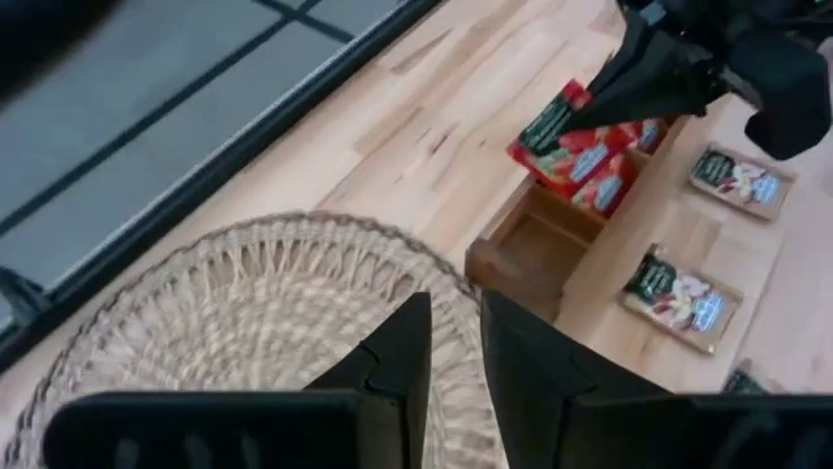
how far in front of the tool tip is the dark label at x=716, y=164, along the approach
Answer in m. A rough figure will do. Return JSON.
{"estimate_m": 0.29}
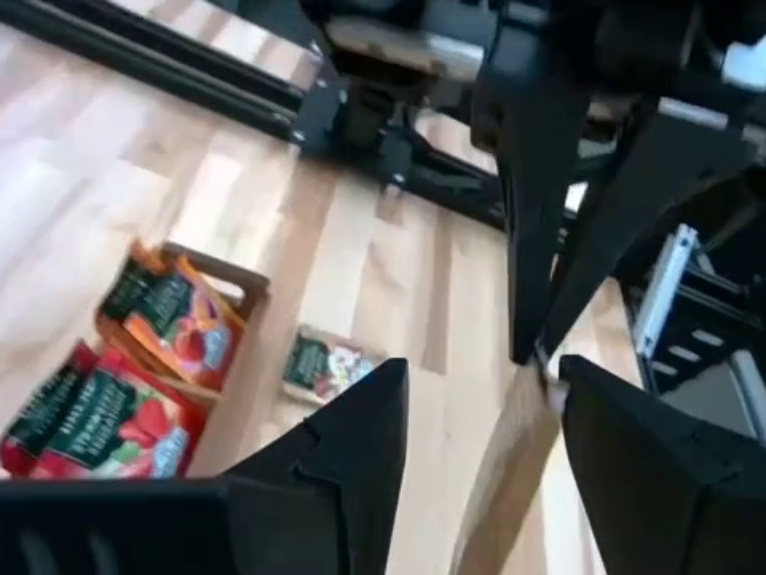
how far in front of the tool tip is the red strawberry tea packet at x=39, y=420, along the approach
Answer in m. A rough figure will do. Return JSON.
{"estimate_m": 0.10}
